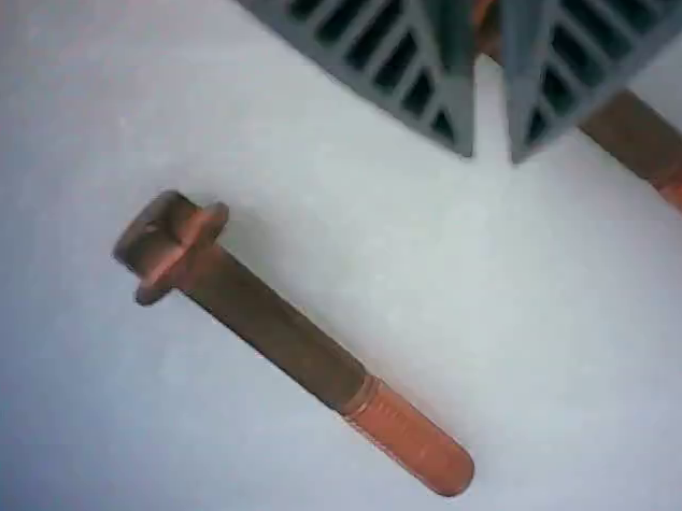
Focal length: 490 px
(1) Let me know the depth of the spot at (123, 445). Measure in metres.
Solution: Around 0.158 metres.
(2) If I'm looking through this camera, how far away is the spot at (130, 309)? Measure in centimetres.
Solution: Around 17.3 centimetres.
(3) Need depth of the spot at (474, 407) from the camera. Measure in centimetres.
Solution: Around 16.7 centimetres.
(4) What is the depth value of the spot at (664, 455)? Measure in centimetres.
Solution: Around 16.4 centimetres.
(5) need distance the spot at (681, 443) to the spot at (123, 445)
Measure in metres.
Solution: Around 0.184 metres.
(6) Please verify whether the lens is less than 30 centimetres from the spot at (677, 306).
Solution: Yes.
